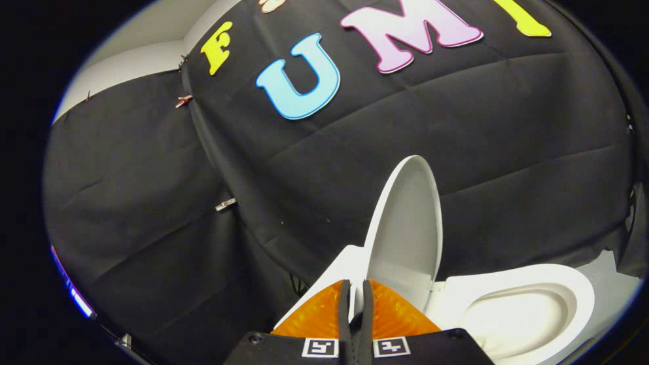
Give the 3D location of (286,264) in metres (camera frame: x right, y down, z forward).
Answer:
(-0.223, 0.514, 1.099)

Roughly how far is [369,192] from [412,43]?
59.0 cm

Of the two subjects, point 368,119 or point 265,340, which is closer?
point 265,340

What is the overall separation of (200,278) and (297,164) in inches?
30.10

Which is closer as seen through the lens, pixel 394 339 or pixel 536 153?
pixel 394 339

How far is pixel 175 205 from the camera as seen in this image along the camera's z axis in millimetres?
833

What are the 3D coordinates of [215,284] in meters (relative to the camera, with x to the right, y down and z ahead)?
(-0.556, 0.546, 0.833)

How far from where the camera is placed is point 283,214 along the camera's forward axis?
0.999 meters

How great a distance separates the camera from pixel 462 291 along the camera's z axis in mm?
378

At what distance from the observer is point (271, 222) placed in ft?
3.461

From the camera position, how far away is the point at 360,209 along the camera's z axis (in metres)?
0.773

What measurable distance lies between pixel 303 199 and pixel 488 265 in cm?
81.3

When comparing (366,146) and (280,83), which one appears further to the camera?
(280,83)

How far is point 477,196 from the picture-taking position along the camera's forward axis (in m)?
0.536

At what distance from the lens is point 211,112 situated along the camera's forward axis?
103.1cm

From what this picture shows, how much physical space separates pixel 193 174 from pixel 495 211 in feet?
4.289

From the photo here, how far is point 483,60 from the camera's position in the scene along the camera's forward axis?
377 millimetres
